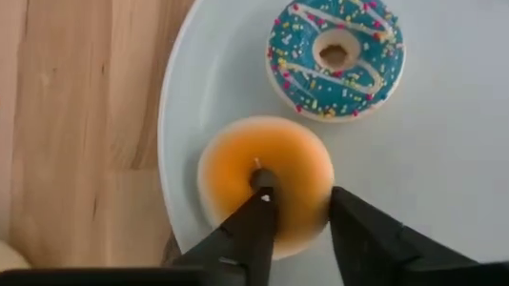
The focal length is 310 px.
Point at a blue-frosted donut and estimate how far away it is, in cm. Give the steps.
Location: (337, 17)
Opposite edges: (267, 53), (404, 53)
Apparent size = 404 − 267 = 137 px
Physical size ≈ 4.5 cm
Depth = focal length × physical size / apparent size = 310 × 4.5 / 137 = 10.2 cm
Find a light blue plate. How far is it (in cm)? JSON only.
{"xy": [462, 157], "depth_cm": 11.4}
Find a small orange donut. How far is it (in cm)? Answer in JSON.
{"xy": [263, 142], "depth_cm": 10.1}
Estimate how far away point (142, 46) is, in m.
0.131
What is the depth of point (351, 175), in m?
0.116
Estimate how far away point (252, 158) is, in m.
0.102
